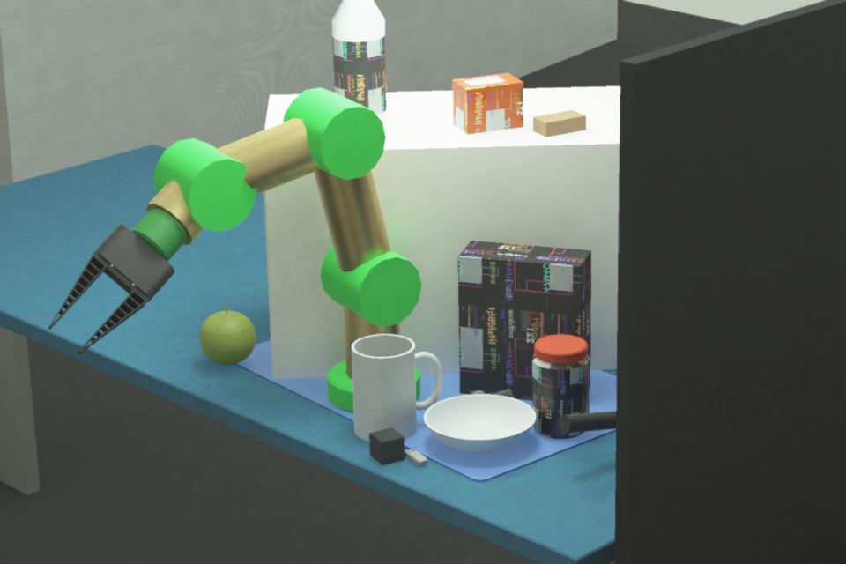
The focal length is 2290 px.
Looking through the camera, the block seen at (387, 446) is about 2.79 m away.
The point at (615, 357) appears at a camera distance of 3.05 m.
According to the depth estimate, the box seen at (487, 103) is 2.99 m from the camera.
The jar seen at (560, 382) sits 2.82 m from the camera.
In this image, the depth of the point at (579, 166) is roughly 2.96 m.
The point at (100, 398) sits 5.20 m from the camera.
